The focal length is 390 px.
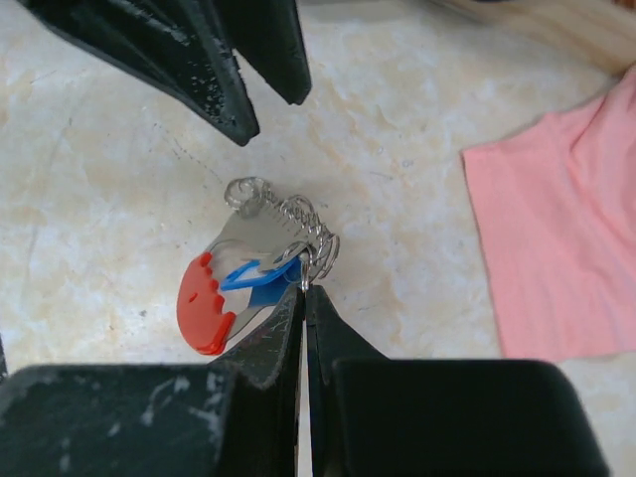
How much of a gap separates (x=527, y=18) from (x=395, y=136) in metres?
0.171

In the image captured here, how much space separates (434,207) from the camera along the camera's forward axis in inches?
12.44

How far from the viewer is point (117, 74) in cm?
29.4

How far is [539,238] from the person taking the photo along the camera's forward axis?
0.322m

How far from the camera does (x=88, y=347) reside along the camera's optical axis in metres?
0.252

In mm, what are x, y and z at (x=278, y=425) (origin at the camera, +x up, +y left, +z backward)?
(-26, 6, -55)

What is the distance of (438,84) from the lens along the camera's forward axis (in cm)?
34.2

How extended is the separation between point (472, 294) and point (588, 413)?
130mm

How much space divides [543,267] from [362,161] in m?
0.173

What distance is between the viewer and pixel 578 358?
309 millimetres

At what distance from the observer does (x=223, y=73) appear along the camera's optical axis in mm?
120

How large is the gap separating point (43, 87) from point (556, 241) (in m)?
0.419

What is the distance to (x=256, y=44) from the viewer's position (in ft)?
0.490

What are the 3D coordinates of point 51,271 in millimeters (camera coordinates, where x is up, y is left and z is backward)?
(-20, 178, -258)

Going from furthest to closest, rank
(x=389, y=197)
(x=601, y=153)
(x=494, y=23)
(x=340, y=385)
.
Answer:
(x=494, y=23), (x=601, y=153), (x=389, y=197), (x=340, y=385)

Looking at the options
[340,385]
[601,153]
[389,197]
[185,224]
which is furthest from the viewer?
[601,153]

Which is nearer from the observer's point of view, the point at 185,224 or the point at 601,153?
the point at 185,224

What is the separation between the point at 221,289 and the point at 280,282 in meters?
0.039

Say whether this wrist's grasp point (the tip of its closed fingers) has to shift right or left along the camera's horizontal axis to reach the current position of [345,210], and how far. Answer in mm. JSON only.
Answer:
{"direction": "right", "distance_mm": 25}

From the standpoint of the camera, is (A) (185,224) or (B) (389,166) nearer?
(A) (185,224)

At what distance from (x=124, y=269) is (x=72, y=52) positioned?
17.4cm

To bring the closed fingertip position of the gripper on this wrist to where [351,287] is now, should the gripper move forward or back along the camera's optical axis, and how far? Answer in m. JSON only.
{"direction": "forward", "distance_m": 0.141}

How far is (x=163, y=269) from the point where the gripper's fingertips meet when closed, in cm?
15.9

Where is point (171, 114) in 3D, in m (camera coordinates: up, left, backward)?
(0.097, 0.111, -0.295)

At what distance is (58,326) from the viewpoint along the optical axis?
0.251 m

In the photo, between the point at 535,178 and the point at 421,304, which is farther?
the point at 535,178

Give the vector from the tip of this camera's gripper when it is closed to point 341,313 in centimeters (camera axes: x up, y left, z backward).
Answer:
(-3.2, -2.1, -13.6)
